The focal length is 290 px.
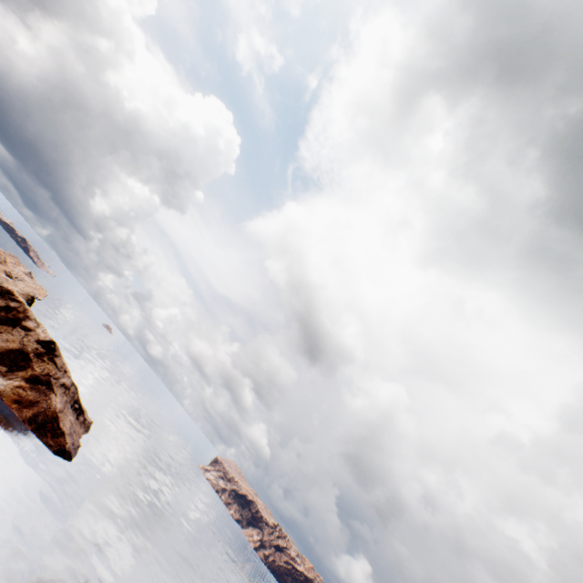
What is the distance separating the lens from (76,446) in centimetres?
5684

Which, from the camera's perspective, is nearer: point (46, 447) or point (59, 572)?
point (59, 572)

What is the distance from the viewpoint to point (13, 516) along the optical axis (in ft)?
111

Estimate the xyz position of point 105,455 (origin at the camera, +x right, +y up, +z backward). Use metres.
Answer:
(-43.70, -38.35, -68.38)

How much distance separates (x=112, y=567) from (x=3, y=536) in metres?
19.2

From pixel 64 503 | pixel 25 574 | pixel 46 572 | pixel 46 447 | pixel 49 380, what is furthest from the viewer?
pixel 49 380

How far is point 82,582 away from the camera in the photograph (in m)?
35.9

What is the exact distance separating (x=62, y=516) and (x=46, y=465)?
9.39 m

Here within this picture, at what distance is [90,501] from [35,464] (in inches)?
479

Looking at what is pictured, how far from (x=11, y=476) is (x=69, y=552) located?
12.4 metres

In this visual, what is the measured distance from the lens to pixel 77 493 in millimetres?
48219

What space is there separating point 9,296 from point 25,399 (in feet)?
64.3

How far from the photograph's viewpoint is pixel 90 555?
40562 mm

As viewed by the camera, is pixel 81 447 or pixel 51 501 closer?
pixel 51 501

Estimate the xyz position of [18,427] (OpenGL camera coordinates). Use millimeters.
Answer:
(-43726, -21826, -46719)

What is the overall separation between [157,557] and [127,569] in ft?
42.8

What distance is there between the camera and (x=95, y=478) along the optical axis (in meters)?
56.5

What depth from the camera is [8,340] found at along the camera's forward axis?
5234cm

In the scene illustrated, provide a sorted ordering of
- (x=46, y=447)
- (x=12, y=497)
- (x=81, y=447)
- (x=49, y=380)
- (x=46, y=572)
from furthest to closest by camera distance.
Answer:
(x=81, y=447) → (x=49, y=380) → (x=46, y=447) → (x=12, y=497) → (x=46, y=572)

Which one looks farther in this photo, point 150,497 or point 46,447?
point 150,497

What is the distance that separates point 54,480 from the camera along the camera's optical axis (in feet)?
148

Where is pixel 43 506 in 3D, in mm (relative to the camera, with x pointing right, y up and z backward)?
(-33424, -28886, -39250)

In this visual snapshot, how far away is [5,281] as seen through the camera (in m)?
57.2
